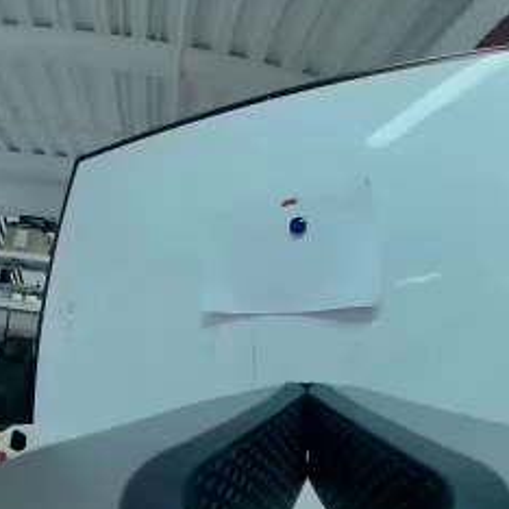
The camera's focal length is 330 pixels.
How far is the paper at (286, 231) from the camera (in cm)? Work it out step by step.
Actual span ~ 21.0 cm
Endpoints: (283, 185), (293, 311)
Span in pixels = sqrt((293 - 283)**2 + (311 - 185)**2) = 126 px
Depth = focal length * actual span / span in pixels = 330 * 21.0 / 126 = 55.0 cm
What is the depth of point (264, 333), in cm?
48.2
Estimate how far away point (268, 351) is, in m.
0.471
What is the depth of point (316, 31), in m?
1.739
